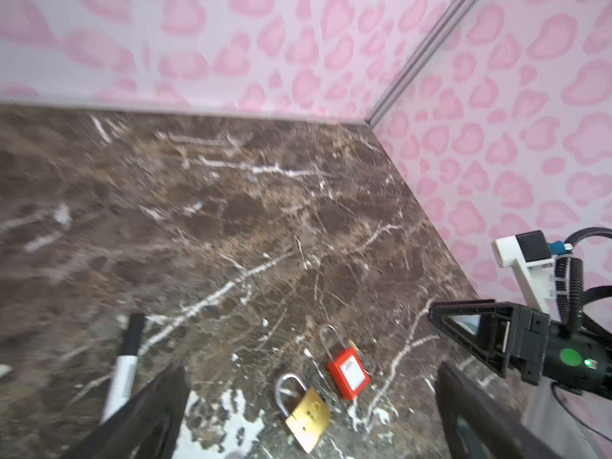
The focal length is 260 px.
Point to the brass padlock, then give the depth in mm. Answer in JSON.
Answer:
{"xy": [307, 413], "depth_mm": 290}

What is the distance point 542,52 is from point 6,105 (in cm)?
86.8

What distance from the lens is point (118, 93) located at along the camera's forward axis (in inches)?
15.40

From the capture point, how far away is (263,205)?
1.384ft

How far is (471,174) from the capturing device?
2.095 ft

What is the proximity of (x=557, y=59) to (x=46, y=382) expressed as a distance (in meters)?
0.869

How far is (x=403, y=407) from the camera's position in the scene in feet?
1.216

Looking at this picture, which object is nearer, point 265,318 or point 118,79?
point 265,318

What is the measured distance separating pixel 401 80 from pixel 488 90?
0.680 ft

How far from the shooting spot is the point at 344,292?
41.5 cm

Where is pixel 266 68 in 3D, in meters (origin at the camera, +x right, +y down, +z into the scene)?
(-0.074, -0.284, 0.485)

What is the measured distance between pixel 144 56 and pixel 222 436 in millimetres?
469

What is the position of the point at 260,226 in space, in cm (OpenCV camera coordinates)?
(-7.0, -0.4, 39.9)

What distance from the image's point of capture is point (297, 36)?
46.4 centimetres

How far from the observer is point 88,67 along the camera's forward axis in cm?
35.4

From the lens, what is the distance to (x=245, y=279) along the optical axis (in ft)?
1.137

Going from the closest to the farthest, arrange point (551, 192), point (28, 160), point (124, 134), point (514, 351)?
point (514, 351) → point (28, 160) → point (124, 134) → point (551, 192)

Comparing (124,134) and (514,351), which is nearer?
(514,351)
